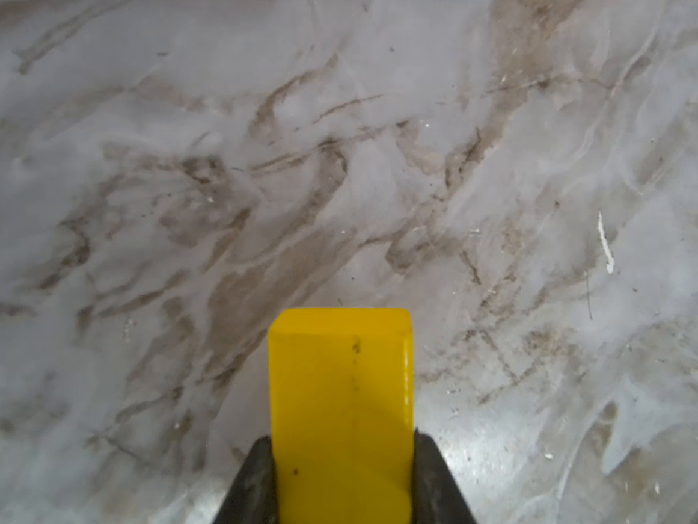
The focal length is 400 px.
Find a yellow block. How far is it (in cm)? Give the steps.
Location: (338, 353)
Edges: (272, 442), (413, 441)
Span in the image = sqrt((413 - 272)**2 + (442 - 441)**2) = 141 px
Real span ~ 2.8 cm
Distance = focal length * real span / span in the image = 400 * 2.8 / 141 = 7.9 cm
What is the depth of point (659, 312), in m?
0.132
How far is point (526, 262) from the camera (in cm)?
12.5
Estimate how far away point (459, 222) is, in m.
0.122
